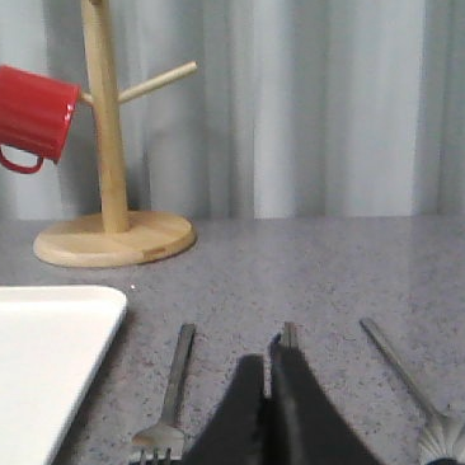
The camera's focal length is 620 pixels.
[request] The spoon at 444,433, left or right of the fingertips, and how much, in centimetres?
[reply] Right by 8.1 cm.
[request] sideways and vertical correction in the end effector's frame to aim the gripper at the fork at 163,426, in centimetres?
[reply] Left by 4.9 cm, down by 11.8 cm.
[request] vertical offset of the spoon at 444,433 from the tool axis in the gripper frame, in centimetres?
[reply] Down by 12.2 cm.
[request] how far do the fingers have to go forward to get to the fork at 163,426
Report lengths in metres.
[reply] 0.141 m.
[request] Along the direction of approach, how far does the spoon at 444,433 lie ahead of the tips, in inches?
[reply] 5.6 in.
